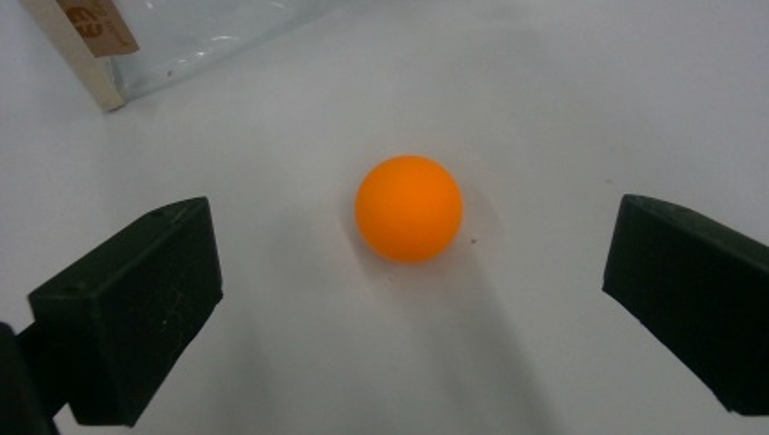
1. Suppose I flip the picture like a mirror. Where does the brown tag at (111,31) land relative to the orange ball at (408,194): left or right?
right
2. From the camera's view, a person staring at the brown tag at (111,31) hears 'look at the orange ball at (408,194)'. Which way do they turn, right or left?
right
3. In OpenGL-style texture coordinates with v = 0 at the bottom of the image, which has the smaller v, the brown tag at (111,31) or the orange ball at (408,194)?
the orange ball
